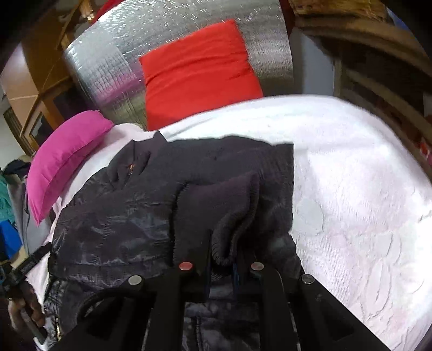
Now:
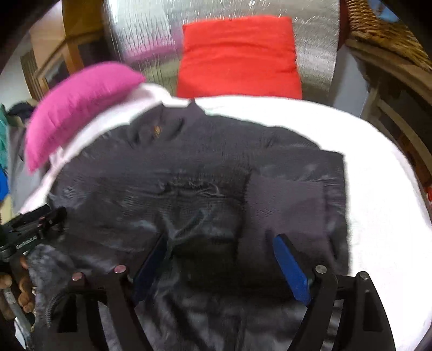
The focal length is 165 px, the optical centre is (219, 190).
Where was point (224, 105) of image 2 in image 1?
[184, 128]
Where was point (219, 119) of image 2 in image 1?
[178, 143]
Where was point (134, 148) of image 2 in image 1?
[114, 187]
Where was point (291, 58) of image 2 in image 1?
[243, 59]
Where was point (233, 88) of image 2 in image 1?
[194, 107]
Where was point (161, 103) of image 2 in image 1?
[132, 140]
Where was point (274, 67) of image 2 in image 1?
[228, 75]
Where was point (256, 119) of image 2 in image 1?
[212, 133]
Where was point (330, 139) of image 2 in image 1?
[286, 130]
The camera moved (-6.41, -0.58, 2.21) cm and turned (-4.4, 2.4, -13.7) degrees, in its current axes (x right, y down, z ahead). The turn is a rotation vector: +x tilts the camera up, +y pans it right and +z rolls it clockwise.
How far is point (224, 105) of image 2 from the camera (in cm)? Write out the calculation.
Same point in image 1: (184, 128)
Lens distortion: too large to triangulate
Depth ~ 31.5 cm
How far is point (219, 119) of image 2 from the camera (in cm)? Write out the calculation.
Same point in image 1: (178, 143)
Lens distortion: too large to triangulate
Depth ~ 25.2 cm
